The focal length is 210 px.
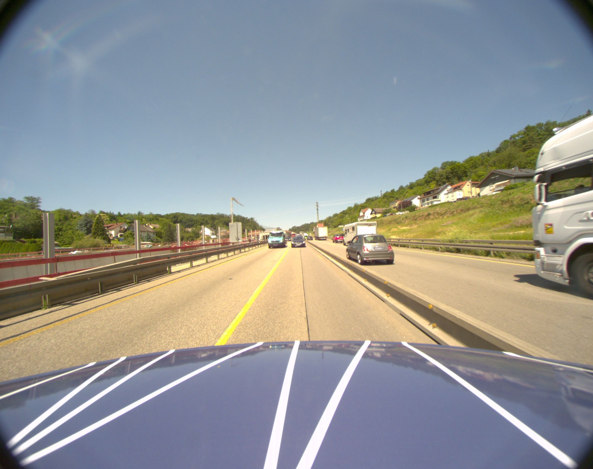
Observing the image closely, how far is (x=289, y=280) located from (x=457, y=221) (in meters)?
44.8

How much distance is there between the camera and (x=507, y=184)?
61663 mm

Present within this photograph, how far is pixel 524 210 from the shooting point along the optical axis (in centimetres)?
2704

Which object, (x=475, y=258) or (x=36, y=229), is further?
(x=36, y=229)

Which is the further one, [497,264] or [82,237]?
[82,237]

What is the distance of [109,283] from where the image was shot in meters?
6.25

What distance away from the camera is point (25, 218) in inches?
2942

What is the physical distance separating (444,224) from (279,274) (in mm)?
43589

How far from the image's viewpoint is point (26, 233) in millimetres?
73381

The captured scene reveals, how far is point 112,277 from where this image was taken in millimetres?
6377

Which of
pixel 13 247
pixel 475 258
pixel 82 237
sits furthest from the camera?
pixel 82 237

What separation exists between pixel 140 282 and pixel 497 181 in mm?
91797

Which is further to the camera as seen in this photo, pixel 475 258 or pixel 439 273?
pixel 475 258

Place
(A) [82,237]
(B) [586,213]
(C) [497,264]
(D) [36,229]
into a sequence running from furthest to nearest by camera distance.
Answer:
(D) [36,229]
(A) [82,237]
(C) [497,264]
(B) [586,213]

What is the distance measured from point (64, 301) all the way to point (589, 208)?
12.3 meters

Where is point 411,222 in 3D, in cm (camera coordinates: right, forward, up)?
(3815, 6981, 472)

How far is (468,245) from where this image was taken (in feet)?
40.6

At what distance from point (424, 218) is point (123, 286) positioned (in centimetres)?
7507

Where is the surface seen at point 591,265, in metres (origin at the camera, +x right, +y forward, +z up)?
(5.65, 4.01, -0.56)

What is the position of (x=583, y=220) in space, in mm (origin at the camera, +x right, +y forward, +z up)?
(5883, 4290, 326)

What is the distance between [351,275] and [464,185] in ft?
319

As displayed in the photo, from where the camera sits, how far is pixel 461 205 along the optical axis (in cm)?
5563

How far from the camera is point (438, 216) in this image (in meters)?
60.6
